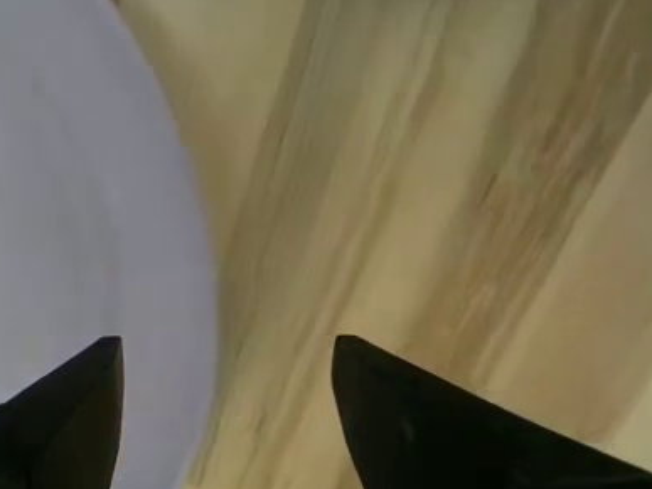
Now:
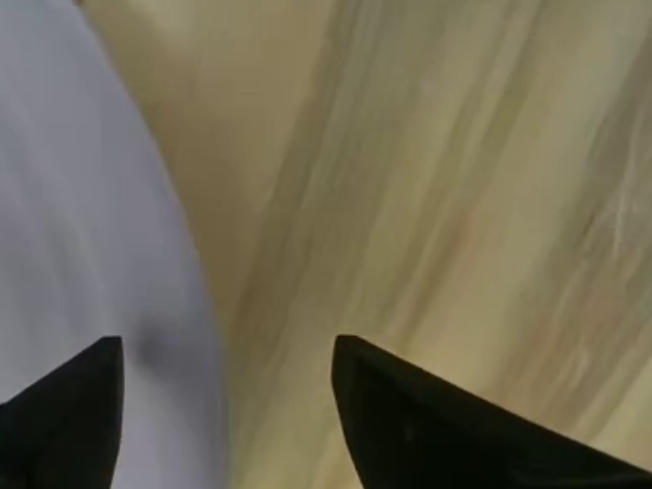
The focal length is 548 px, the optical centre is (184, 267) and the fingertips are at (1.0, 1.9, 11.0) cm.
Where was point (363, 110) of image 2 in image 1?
[321, 98]
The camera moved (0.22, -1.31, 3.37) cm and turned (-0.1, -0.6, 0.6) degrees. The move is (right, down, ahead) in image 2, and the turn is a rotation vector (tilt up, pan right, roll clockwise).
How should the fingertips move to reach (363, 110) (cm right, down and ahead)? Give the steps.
Same point in image 1: (321, 98)
Lens distortion: small
Without the rotation = (321, 98) rotated by (0.1, 0.6, -0.6) degrees = (325, 95)
Shift in x = 325 - 363 = -38 px
Pixels from centre = 325 - 184 = 141 px
Depth = (focal length * move right - pixels from centre * move ahead) / shift = (548 * 0.22 - 141 * 3.37) / (-38) = (120.56 - 475.17) / (-38) = -354.61 / (-38) = 9.3 cm
Right of the camera = (x - centre x) * depth / focal length = (363 - 184) * 9.3 / 548 = 3.0 cm
Down from the camera = (y - centre y) * depth / focal length = (110 - 267) * 9.3 / 548 = -2.7 cm
From the fingertips = (right, down, depth) - fingertips = (3.0, -2.7, 9.3) - (1.0, 1.9, 11.0) = (2.0, -4.6, -1.7) cm
If I closed now, would that point be between the fingertips? no
